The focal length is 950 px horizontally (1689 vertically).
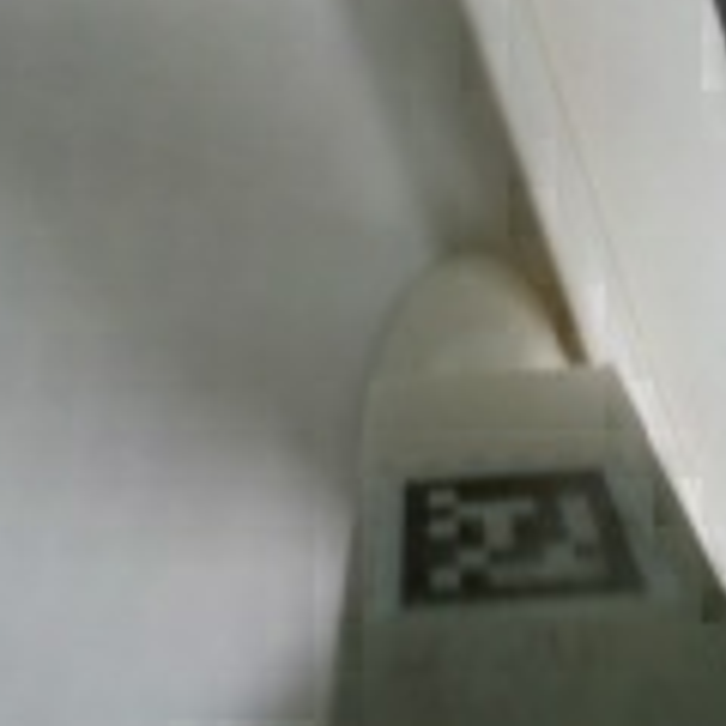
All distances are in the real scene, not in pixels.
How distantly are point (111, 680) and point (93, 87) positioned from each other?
5.4 cm

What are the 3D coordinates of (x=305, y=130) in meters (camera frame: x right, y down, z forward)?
(-0.009, -0.020, 0.147)

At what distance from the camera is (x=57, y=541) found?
158 millimetres

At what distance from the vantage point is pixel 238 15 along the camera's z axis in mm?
144

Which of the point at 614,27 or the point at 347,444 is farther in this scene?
the point at 347,444

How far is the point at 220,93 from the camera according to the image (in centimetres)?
14.6

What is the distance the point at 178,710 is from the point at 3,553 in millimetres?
31

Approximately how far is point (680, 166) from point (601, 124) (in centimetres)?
1.1

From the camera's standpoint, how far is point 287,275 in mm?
151

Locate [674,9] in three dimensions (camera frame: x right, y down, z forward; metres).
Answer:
(0.040, -0.025, 0.118)

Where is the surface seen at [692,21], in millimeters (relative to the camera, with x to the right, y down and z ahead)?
(42, -25, 118)

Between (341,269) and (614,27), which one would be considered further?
(341,269)

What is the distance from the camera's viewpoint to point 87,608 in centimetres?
16.0

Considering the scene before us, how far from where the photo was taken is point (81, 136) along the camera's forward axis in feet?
0.484

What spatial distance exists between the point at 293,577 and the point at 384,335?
0.028m

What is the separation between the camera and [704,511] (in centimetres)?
13.0

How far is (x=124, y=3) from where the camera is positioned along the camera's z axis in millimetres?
144

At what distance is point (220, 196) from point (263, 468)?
2.6 cm

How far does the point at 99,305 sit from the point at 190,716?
41 mm

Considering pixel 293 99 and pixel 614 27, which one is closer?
pixel 614 27

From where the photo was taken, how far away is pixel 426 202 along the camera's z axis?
0.149m
